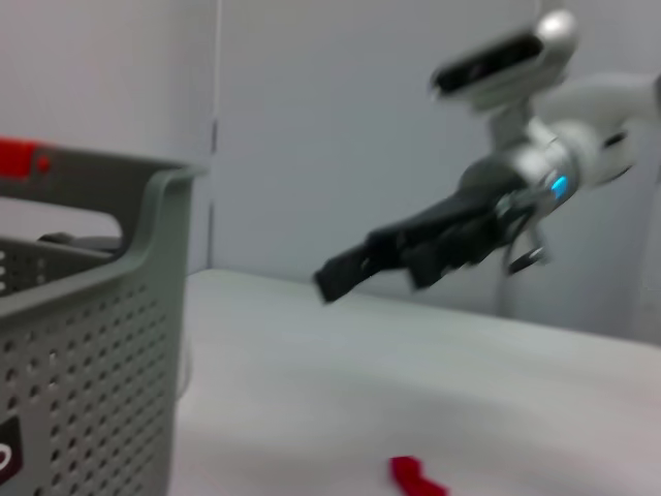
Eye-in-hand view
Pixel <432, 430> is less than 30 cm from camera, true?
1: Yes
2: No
2: No
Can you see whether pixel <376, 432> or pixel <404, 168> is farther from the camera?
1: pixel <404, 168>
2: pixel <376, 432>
1: pixel <404, 168>
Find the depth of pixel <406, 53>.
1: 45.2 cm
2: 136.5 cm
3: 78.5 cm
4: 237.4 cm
3: 78.5 cm
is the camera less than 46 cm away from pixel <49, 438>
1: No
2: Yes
2: Yes
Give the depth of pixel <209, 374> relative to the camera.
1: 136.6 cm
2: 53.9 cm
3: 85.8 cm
2: 53.9 cm
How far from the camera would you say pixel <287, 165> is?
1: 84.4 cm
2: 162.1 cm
1: 84.4 cm
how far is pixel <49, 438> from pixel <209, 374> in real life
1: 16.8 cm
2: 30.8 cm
2: 30.8 cm
